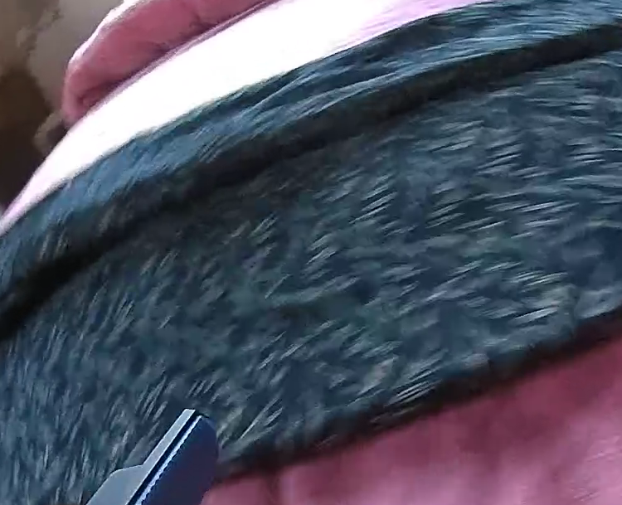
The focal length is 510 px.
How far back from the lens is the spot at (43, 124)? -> 66.8 in
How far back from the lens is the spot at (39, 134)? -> 67.3 in
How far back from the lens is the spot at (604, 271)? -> 5.7 in
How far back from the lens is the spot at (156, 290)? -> 10.5 in
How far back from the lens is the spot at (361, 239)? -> 8.5 in
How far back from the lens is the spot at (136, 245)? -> 12.1 in
